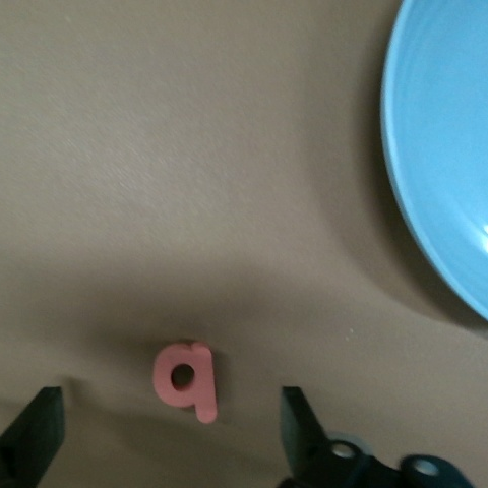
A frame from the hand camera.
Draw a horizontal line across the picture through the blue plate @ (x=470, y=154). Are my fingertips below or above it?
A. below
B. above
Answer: A. below
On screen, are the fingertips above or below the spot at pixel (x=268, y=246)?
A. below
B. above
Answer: A. below
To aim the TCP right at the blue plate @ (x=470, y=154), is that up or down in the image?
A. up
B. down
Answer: A. up
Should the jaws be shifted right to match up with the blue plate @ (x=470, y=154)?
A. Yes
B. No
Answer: A. Yes
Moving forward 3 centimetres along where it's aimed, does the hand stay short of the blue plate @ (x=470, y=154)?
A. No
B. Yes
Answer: A. No
